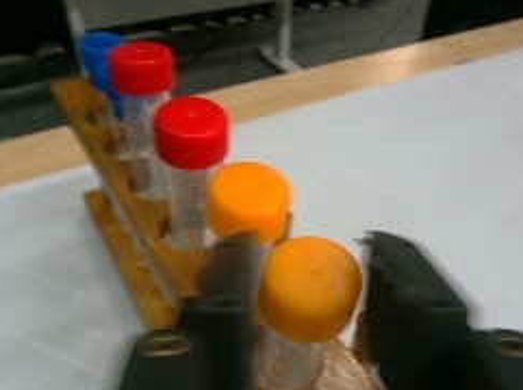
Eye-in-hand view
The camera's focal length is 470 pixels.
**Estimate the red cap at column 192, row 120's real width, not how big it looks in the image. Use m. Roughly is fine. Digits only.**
0.02

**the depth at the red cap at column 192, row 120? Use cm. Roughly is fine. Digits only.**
13

